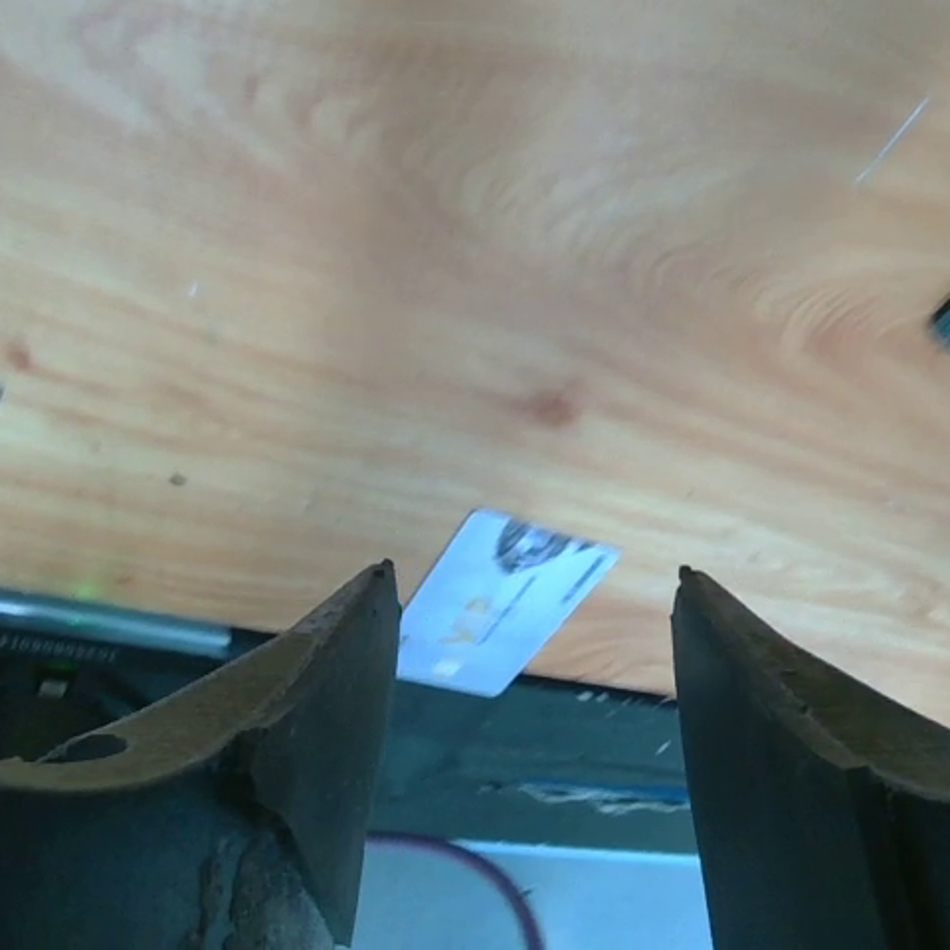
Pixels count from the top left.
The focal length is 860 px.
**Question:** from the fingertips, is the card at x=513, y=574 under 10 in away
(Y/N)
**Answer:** Y.

